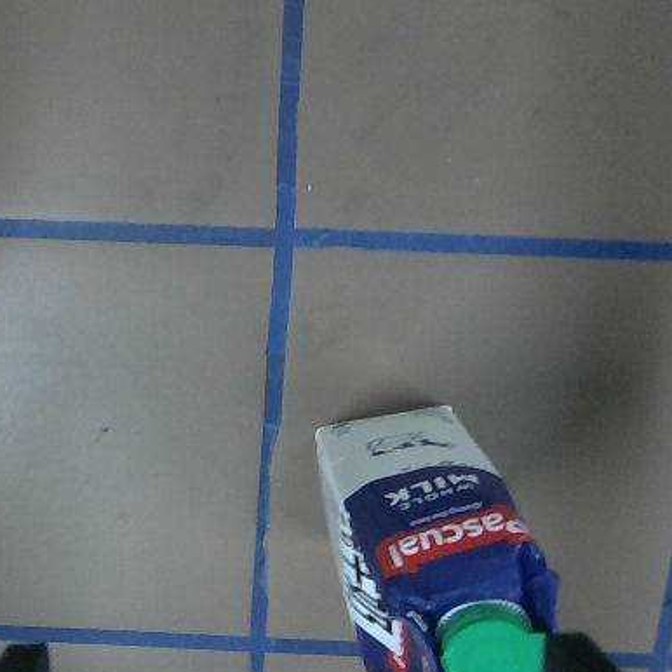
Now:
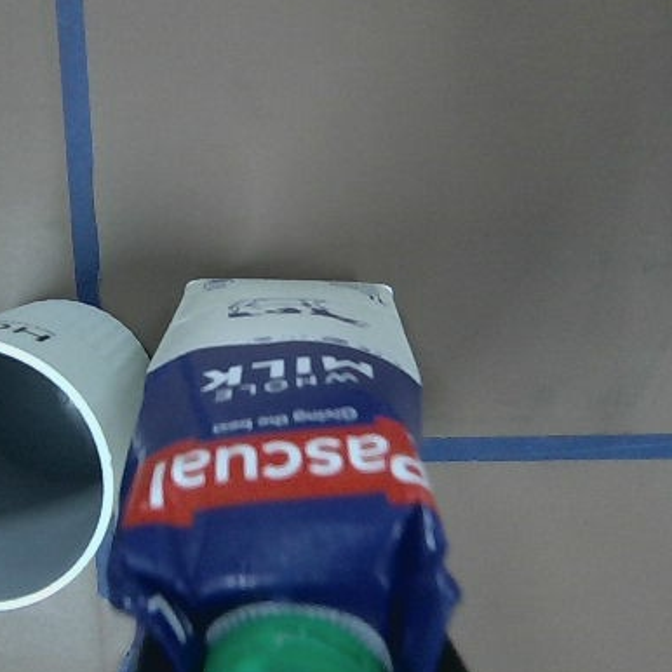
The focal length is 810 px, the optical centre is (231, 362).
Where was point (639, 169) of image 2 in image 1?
[209, 26]
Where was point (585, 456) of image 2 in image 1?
[178, 242]
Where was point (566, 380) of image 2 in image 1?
[163, 182]
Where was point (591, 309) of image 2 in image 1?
[178, 129]
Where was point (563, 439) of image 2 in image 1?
[162, 228]
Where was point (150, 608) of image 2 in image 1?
moved
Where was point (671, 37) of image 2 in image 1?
out of view
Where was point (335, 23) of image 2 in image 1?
out of view
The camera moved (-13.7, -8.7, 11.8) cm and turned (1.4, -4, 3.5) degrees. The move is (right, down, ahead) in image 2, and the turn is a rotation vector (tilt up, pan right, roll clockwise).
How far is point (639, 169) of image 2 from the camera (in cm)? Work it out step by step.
In image 1: (209, 26)
Lens distortion: small
Without the rotation = (209, 26) rotated by (-1.4, 4, -3.5) degrees = (246, 49)
Shift in x = 246 - 639 = -393 px
Pixels from centre = 246 - 231 = 15 px
Depth = (focal length × move right - pixels from centre × move ahead) / shift = (810 × (-13.7) - 15 × 11.8) / (-393) = (-11097 - 177) / (-393) = -11274 / (-393) = 28.7 cm
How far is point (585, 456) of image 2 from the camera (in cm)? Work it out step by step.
In image 1: (178, 242)
Lens distortion: small
Without the rotation = (178, 242) rotated by (-1.4, 4, -3.5) degrees = (228, 264)
Shift in x = 228 - 585 = -357 px
Pixels from centre = 228 - 231 = -3 px
Depth = (focal length × move right - pixels from centre × move ahead) / shift = (810 × (-13.7) - (-3) × 11.8) / (-357) = (-11097 - (-35.4)) / (-357) = -11061.6 / (-357) = 31.0 cm
